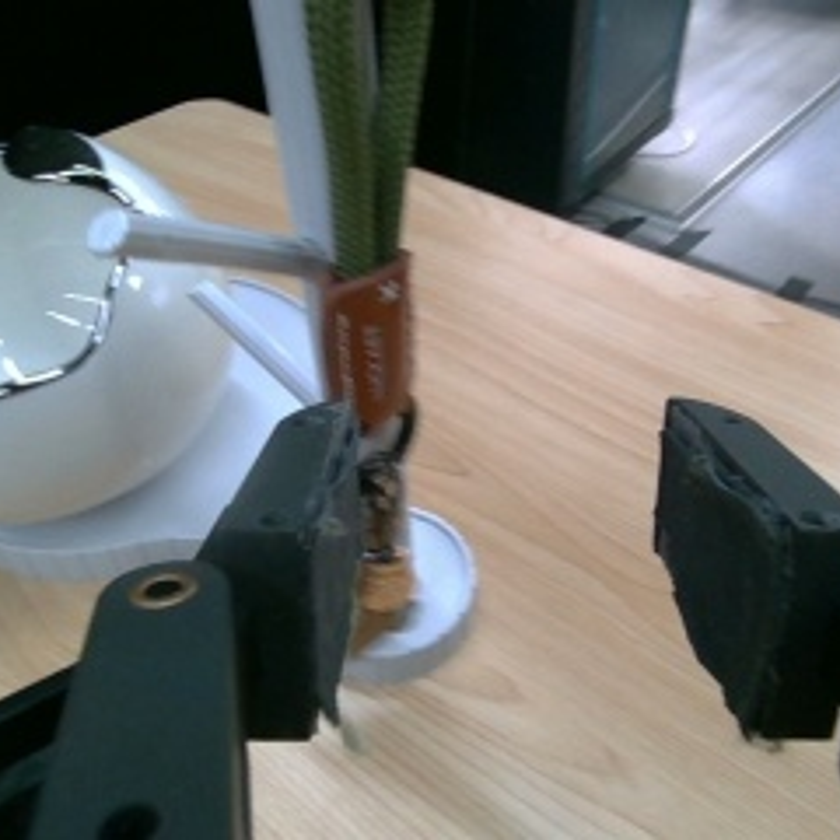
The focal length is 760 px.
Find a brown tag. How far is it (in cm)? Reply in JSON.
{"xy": [365, 302], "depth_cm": 14.5}
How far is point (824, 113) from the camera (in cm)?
206.3
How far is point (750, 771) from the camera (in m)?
0.211
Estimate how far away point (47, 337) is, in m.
0.292
